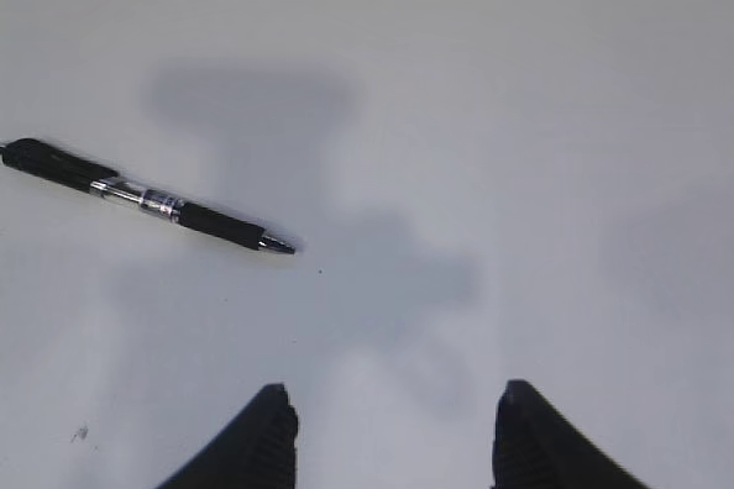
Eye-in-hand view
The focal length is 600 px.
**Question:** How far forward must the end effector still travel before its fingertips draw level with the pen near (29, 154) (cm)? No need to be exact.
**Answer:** To be level with the pen near (29, 154), the gripper must still advance 18 cm.

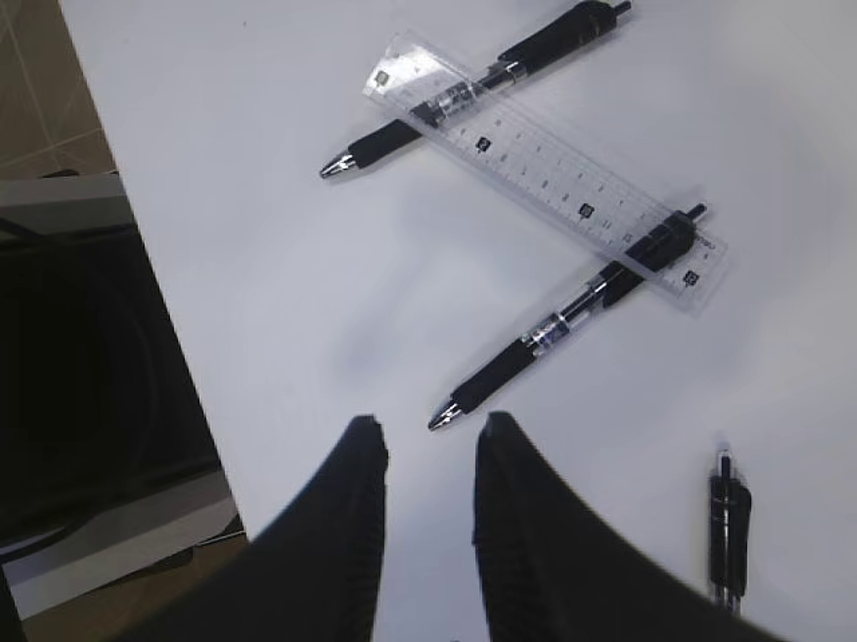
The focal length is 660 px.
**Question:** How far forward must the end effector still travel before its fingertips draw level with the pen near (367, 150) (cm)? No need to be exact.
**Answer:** To be level with the pen near (367, 150), the gripper must still advance 18 cm.

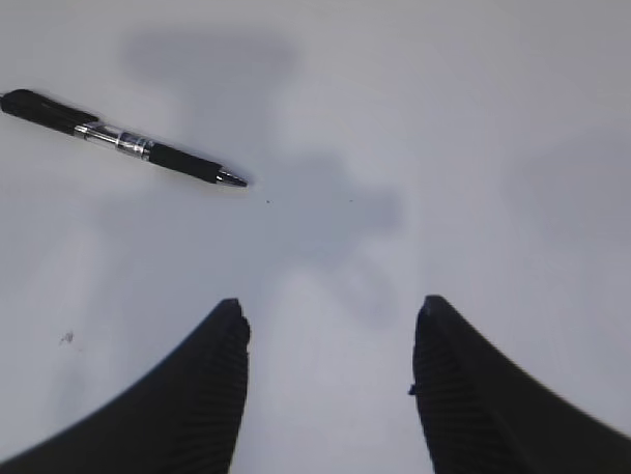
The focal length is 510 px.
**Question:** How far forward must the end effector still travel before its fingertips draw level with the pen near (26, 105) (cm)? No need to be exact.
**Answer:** To be level with the pen near (26, 105), the gripper must still advance 18 cm.

